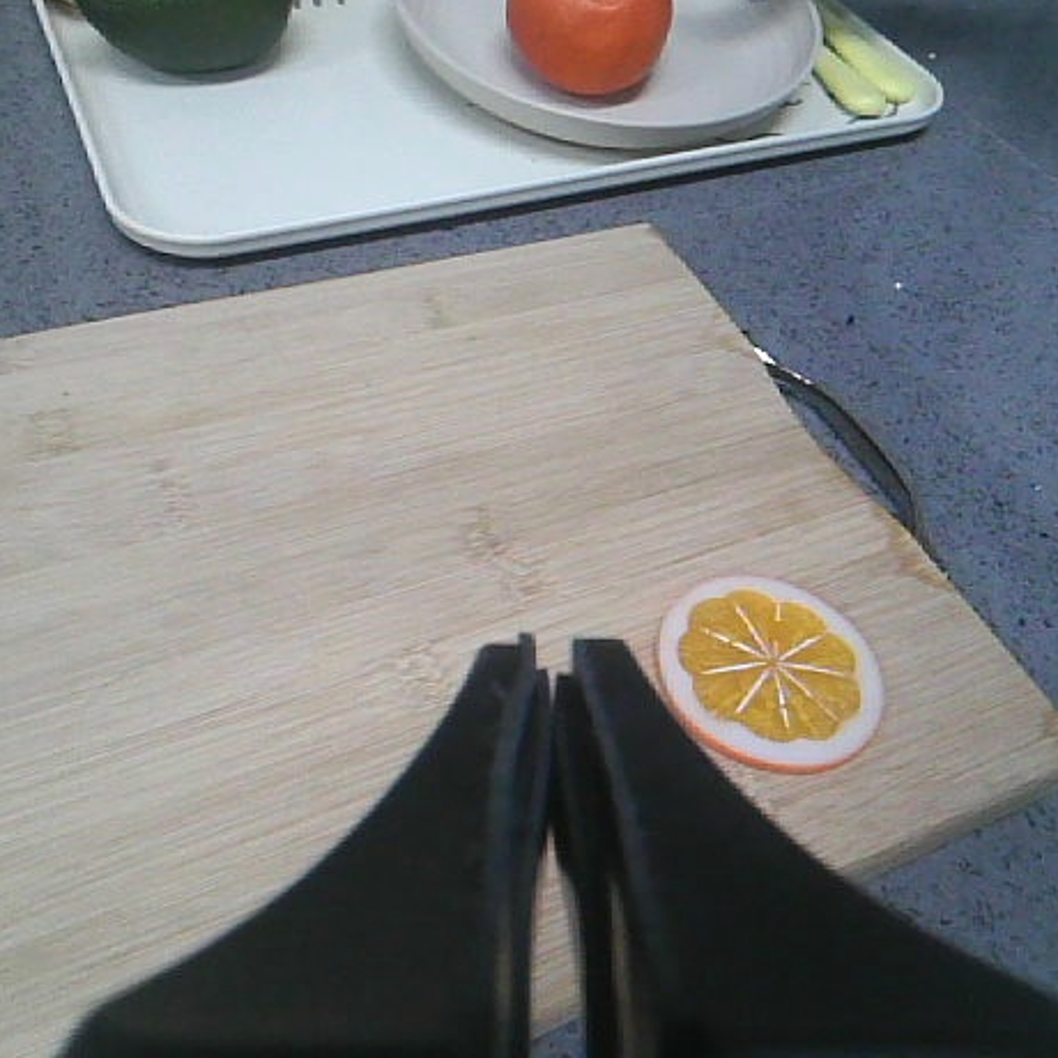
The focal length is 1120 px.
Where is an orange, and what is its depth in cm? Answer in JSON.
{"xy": [587, 12], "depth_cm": 45.8}
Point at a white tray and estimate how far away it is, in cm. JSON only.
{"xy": [336, 139], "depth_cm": 46.5}
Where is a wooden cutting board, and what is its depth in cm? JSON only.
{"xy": [164, 573], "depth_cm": 29.6}
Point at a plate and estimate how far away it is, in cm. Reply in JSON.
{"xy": [737, 58], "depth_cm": 55.2}
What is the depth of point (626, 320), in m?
0.383
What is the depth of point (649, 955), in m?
0.068
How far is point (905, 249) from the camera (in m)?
0.458
